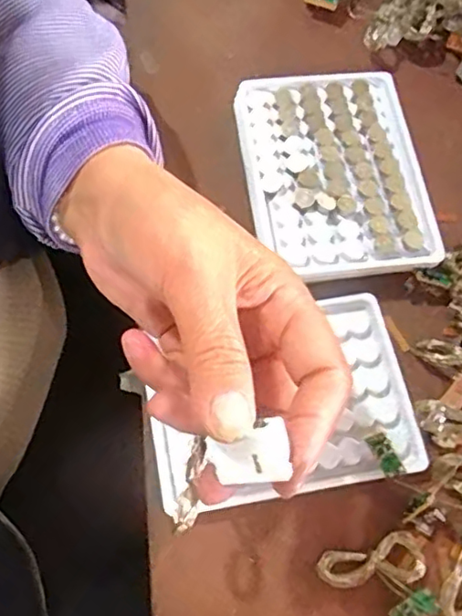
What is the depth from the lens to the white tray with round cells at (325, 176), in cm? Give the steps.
Edge pixels: (317, 75), (353, 278)
Real span parallel to the image plane ≈ 12.1 cm
Span in the image = √((353 − 317)² + (278 − 75)²) = 206 px
Focal length ≈ 600 px
Depth = focal length × real span / span in the image = 600 × 12.1 / 206 = 35.2 cm
